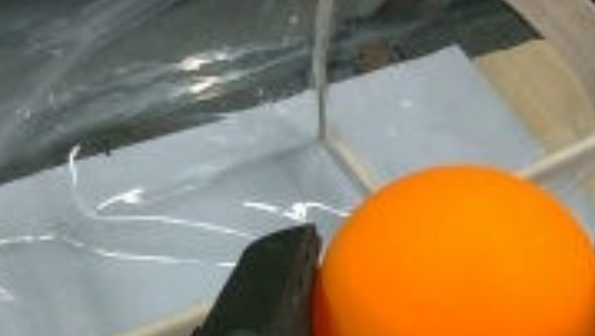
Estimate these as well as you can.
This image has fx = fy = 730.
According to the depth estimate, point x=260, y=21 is 14 in from the camera.
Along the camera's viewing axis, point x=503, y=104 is 19 in out.
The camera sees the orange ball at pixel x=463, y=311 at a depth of 3 in.
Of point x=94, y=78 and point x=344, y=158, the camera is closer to point x=94, y=78.
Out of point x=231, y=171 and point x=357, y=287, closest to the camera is point x=357, y=287.
